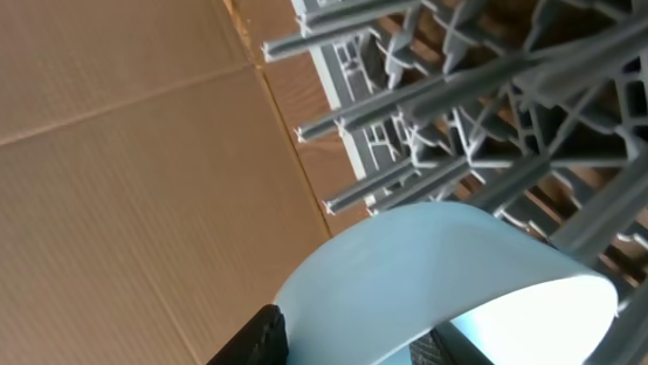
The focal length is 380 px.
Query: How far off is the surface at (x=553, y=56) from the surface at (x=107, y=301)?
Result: 0.448 metres
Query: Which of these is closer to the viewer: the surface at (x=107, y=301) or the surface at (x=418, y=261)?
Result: the surface at (x=418, y=261)
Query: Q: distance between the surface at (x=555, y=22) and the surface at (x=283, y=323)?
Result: 0.171 metres
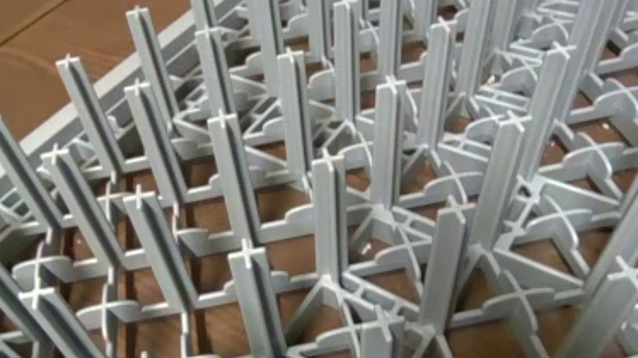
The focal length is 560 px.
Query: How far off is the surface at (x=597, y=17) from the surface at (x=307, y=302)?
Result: 0.201 metres
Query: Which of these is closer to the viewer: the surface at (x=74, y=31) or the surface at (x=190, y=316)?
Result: the surface at (x=190, y=316)
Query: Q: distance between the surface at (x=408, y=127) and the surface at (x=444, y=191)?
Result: 0.061 metres
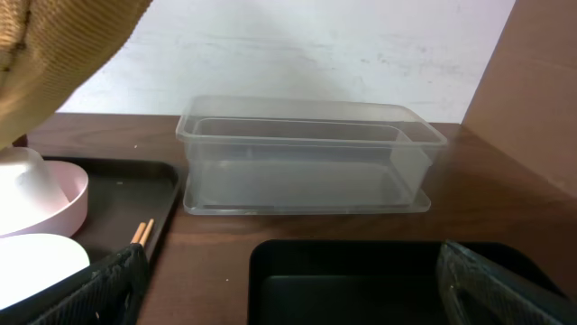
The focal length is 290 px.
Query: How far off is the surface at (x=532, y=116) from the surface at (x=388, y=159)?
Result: 0.375 metres
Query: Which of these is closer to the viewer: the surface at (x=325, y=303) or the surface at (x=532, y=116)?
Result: the surface at (x=325, y=303)
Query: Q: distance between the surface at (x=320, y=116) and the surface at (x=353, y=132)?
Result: 0.063 metres
